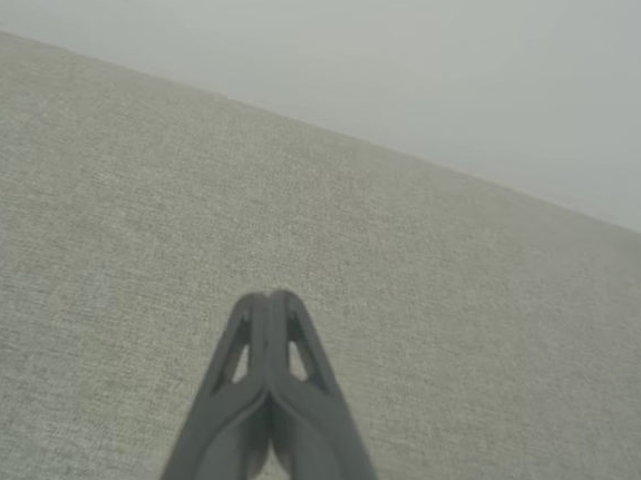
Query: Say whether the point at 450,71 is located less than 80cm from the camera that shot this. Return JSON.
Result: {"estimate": true}
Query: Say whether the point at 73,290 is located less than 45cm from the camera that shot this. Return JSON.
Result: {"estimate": true}
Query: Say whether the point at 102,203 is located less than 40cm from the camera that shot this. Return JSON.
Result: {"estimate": true}
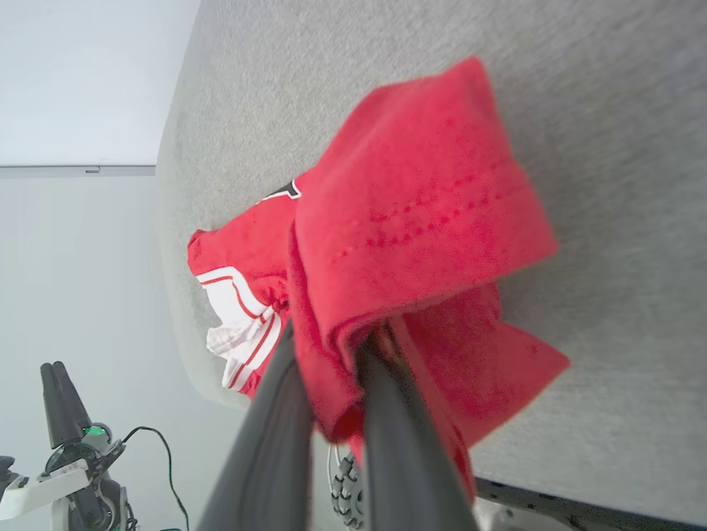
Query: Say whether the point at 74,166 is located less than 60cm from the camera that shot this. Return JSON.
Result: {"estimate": false}
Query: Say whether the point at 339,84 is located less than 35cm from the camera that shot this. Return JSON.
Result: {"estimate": true}
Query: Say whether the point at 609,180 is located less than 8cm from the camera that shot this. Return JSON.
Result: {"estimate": false}
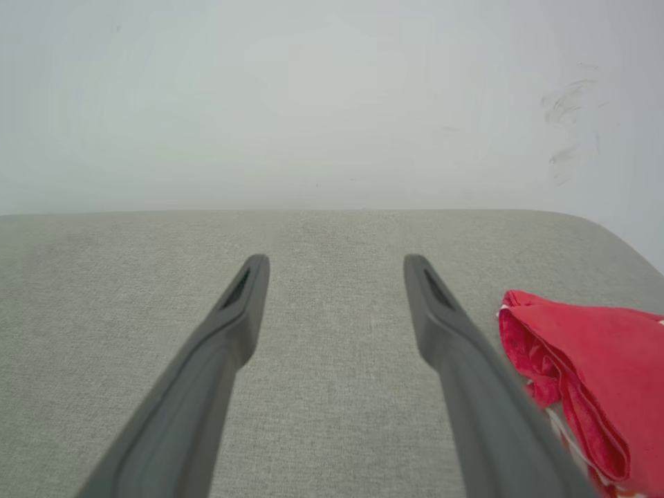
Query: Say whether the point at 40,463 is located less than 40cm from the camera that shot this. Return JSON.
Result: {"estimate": true}
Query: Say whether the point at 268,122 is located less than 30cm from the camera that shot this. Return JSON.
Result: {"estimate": false}
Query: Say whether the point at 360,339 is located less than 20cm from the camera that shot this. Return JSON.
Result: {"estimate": false}
